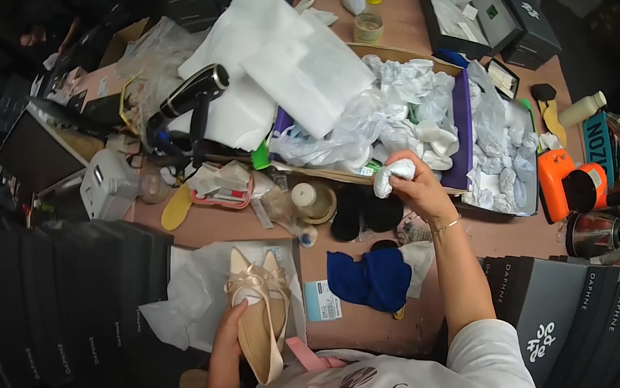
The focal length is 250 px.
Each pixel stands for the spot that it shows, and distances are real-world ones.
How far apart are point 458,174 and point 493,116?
18.9cm

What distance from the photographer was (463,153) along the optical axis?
17.32 inches

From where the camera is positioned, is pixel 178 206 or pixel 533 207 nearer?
pixel 533 207

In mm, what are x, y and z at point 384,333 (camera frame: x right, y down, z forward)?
(182, 348, 534)

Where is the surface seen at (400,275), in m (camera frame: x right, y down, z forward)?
(0.196, 0.181, 0.504)

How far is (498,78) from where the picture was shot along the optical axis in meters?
0.512

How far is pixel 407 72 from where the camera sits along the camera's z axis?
1.509 ft

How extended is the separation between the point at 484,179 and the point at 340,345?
22.88 inches

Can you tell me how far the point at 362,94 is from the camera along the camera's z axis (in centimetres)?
50.7

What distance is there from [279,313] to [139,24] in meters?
1.852

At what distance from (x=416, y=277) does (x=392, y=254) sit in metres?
0.092

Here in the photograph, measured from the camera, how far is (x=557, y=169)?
0.451 m

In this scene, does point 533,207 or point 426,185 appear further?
point 533,207

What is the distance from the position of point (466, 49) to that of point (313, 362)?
91.5cm

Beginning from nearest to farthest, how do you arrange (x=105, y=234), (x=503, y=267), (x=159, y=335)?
(x=503, y=267), (x=105, y=234), (x=159, y=335)

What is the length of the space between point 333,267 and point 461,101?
0.492 m

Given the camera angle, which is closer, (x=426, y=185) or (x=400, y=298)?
(x=426, y=185)

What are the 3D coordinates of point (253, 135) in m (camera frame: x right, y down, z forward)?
(-0.110, -0.114, 0.471)

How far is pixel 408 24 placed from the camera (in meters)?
0.648

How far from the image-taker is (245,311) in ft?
1.438

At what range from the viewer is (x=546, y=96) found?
20.81 inches

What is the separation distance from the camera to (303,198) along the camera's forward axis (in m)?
0.413

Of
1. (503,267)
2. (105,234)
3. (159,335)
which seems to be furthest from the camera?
(159,335)
